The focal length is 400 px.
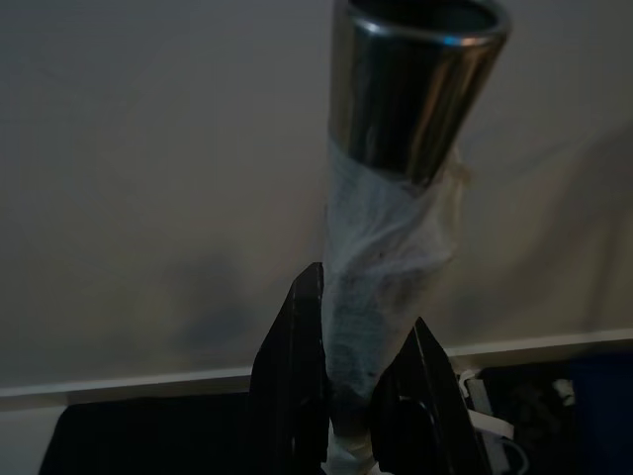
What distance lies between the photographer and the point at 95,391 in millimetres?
781

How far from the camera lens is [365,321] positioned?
5.9 cm

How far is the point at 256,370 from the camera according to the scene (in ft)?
0.227

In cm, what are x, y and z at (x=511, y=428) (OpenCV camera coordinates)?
(35.5, 35.8, 74.5)

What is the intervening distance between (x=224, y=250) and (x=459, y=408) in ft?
1.406

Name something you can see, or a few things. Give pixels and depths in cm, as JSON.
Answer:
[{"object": "broom handle", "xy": [391, 246], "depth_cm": 5.6}]

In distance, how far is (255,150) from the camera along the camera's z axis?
376 mm

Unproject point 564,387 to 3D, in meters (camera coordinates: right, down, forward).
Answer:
(0.482, 0.299, 0.794)

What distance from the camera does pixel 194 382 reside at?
0.777 m

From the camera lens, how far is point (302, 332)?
0.232 ft

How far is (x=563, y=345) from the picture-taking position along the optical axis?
0.804 meters

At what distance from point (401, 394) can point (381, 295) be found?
0.018 m

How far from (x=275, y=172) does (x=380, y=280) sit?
1.148ft

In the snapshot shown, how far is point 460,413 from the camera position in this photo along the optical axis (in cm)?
6.2

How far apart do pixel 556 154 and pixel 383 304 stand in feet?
1.454
